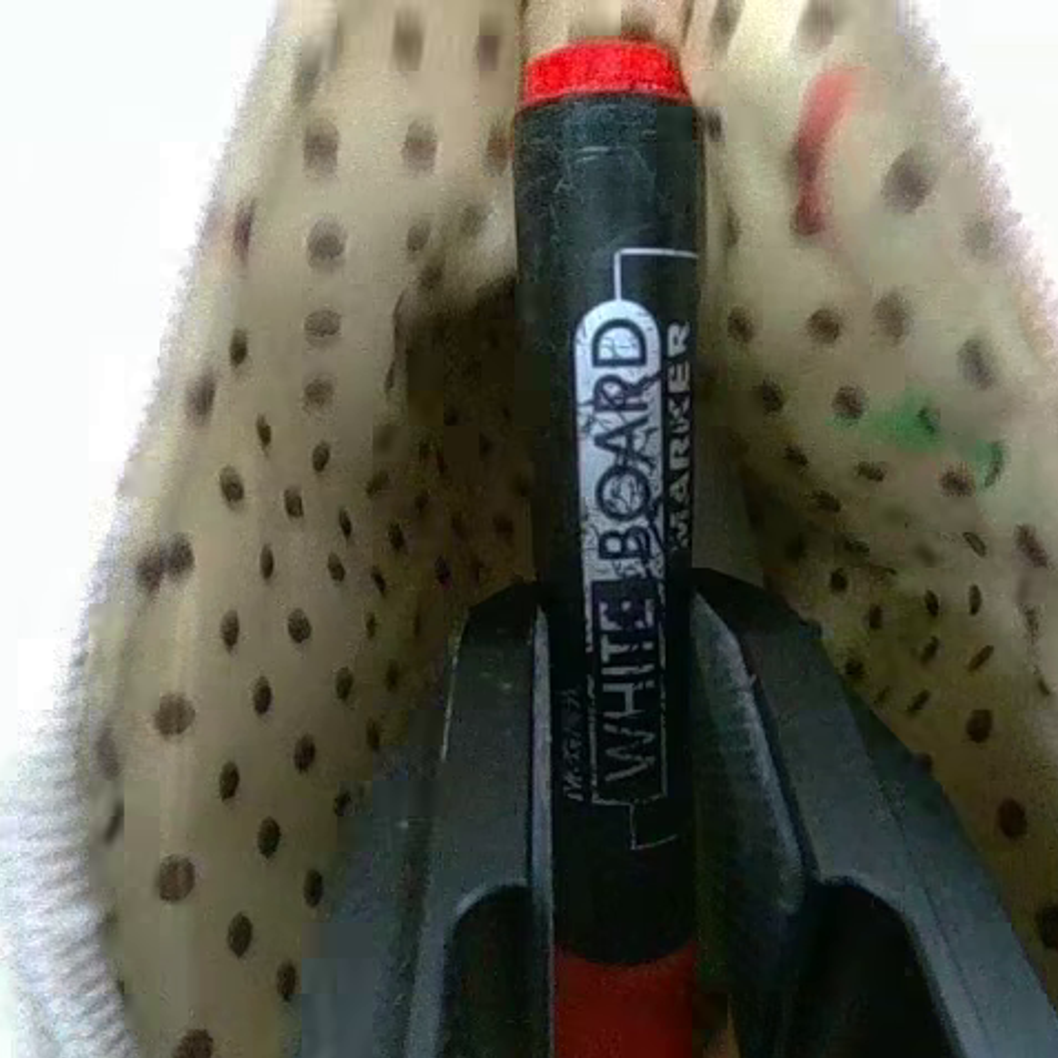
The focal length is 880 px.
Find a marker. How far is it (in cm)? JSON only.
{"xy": [608, 123], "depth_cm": 7.8}
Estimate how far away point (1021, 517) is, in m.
0.077
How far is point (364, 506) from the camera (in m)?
0.105
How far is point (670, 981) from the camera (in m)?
0.095
